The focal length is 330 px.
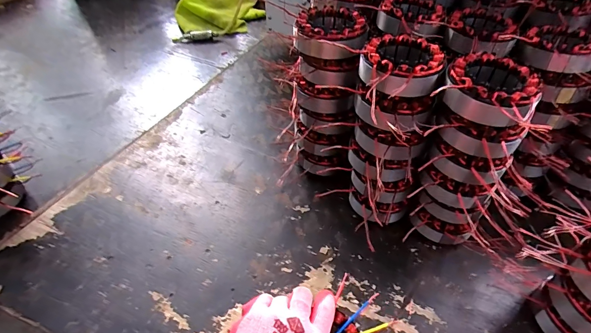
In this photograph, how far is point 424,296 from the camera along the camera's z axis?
386mm

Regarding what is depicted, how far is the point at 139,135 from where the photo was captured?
558 mm

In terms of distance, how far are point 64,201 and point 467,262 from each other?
544 mm

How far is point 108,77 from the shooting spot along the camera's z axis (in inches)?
27.30

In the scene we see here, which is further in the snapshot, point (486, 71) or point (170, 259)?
point (170, 259)

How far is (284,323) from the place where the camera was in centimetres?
26.9

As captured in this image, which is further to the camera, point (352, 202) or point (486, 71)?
point (352, 202)

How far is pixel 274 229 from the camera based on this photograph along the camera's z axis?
451 mm

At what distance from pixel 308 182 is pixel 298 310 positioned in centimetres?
24.0

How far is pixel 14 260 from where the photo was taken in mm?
409

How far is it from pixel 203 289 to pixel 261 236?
9.7 centimetres

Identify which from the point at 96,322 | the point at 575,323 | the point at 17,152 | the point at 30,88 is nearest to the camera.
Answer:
the point at 575,323

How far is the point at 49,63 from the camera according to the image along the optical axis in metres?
0.738

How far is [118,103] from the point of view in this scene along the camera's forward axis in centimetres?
62.1

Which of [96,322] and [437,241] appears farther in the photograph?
[437,241]

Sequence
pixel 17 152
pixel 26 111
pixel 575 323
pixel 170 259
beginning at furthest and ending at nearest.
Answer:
pixel 26 111, pixel 17 152, pixel 170 259, pixel 575 323

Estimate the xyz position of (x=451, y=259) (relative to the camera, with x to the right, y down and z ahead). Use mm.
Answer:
(206, 123, 422)

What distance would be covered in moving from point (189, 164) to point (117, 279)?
0.634 feet

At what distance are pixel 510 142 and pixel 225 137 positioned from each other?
1.375 feet

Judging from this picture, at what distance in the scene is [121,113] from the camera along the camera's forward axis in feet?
1.999

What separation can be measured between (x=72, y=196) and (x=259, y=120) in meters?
0.301

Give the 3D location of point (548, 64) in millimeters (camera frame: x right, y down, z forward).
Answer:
(296, -118, 371)

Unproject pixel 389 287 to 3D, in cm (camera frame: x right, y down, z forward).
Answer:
(11.5, 14.7, 39.3)
